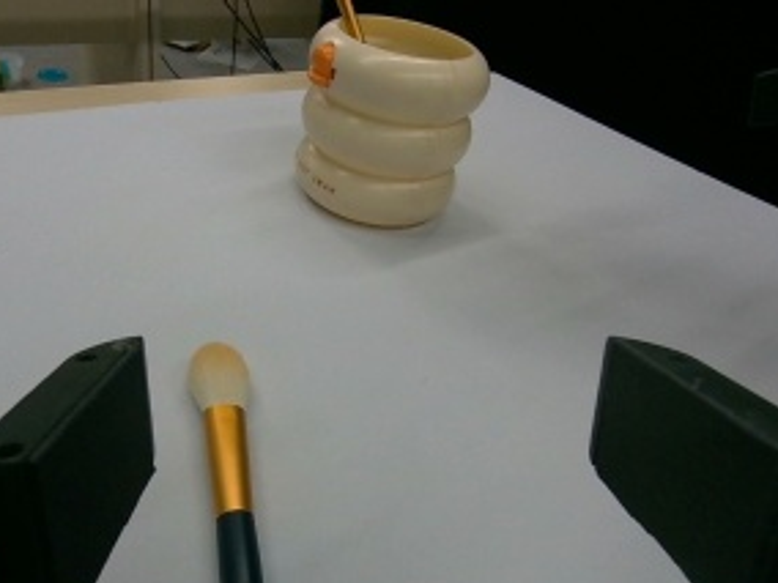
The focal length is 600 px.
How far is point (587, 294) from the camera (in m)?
0.351
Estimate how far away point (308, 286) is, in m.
0.312
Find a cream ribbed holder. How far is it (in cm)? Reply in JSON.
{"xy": [395, 91], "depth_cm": 30.4}
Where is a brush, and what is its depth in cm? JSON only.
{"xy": [217, 373], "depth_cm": 23.5}
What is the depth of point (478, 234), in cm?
38.5
